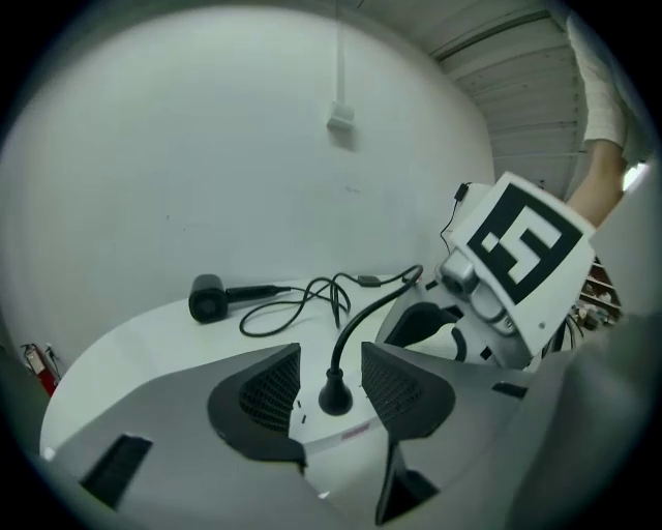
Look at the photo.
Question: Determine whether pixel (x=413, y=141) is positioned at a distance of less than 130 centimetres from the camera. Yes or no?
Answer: Yes.

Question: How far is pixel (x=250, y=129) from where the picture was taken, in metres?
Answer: 0.345 metres.

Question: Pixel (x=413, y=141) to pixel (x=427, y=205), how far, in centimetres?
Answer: 32.5 centimetres.

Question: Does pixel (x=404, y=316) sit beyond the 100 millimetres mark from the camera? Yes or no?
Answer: Yes.

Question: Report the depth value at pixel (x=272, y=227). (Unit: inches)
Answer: 17.4 inches.

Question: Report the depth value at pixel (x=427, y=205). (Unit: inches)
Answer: 27.2 inches.

